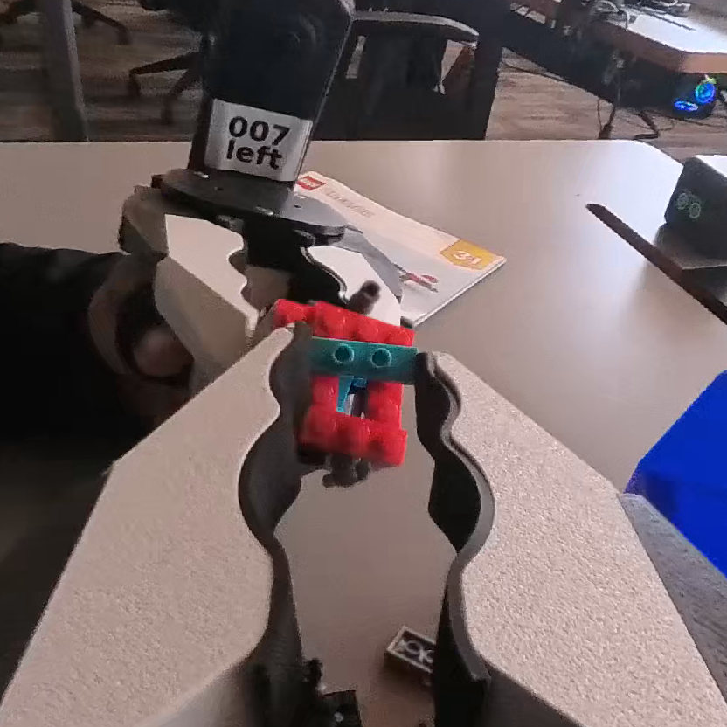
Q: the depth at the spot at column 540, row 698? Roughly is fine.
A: Close to 0.07 m.
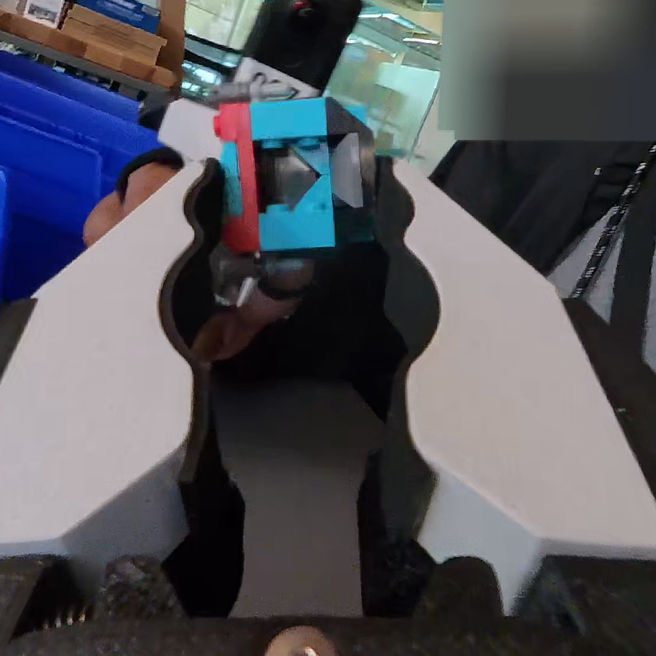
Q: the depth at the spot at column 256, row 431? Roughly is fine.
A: Close to 0.36 m.
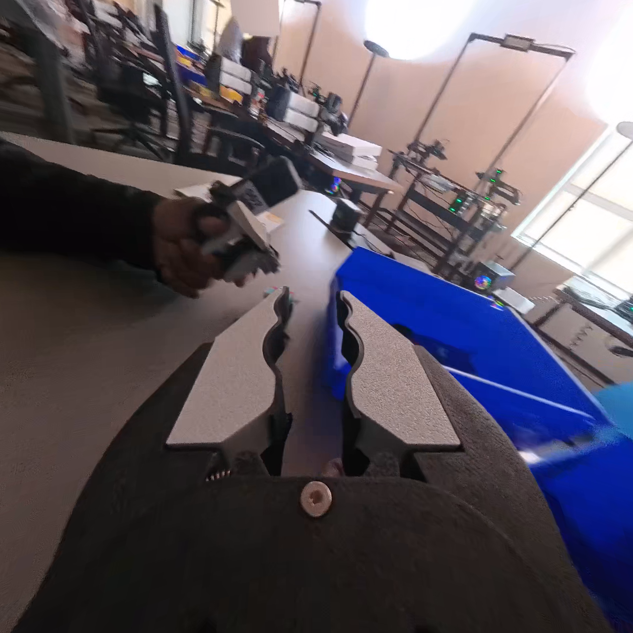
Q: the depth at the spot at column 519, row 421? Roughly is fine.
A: Close to 0.28 m.
